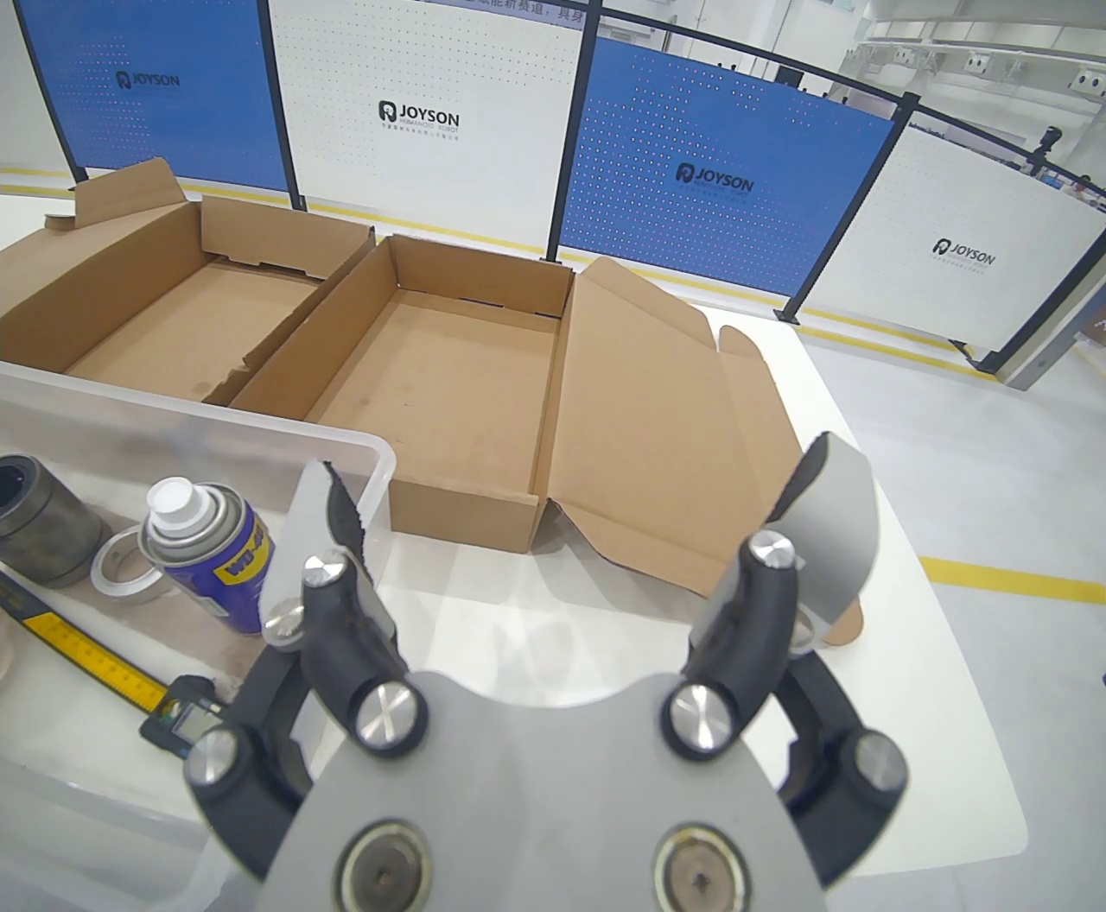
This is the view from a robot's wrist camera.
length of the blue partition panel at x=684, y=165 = 54.6 inches
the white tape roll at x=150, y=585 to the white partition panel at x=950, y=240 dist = 124.1 inches
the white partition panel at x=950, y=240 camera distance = 79.6 inches
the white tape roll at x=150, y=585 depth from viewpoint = 9.0 inches
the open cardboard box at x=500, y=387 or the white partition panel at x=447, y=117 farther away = the white partition panel
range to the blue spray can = 6.7 inches
